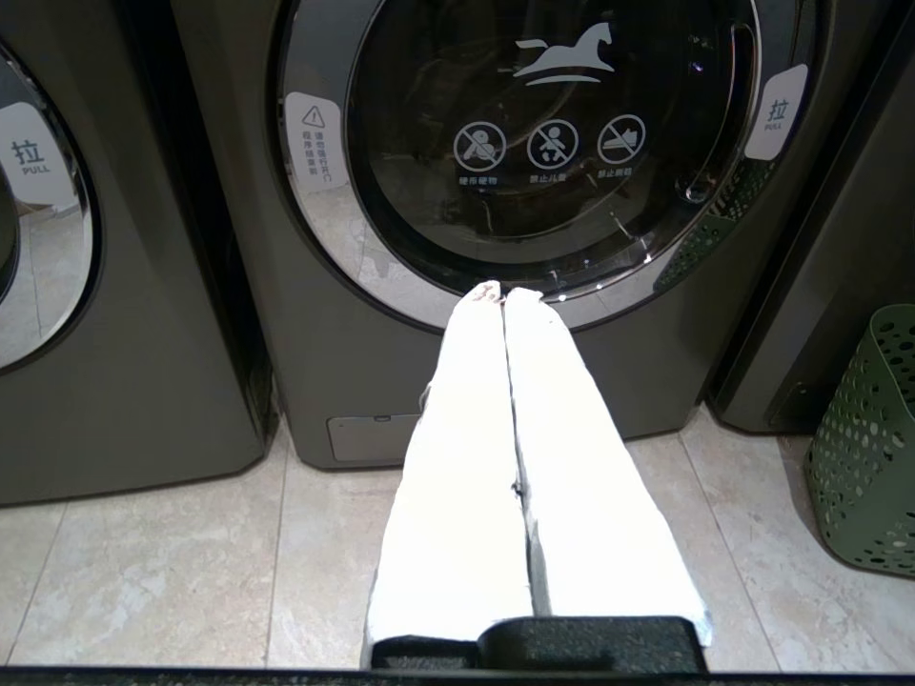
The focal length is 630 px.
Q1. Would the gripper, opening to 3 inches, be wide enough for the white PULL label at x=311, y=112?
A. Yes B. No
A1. A. Yes

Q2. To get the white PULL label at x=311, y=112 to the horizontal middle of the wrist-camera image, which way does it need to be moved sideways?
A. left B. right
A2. B. right

